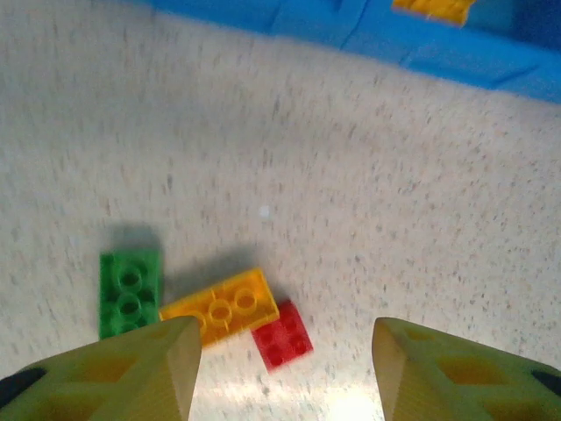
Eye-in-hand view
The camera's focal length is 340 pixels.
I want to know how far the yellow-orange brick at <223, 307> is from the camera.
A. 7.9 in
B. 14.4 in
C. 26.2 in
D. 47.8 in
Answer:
A
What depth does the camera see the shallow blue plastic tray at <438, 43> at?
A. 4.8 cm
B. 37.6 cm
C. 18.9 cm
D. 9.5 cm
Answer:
C
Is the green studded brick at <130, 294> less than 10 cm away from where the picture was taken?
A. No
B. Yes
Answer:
A
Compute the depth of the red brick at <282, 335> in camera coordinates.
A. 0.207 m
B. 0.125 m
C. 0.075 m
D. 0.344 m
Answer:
A
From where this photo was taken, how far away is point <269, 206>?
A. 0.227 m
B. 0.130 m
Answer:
A
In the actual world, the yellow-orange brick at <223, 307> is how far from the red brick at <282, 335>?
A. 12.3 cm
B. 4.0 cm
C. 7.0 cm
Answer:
B
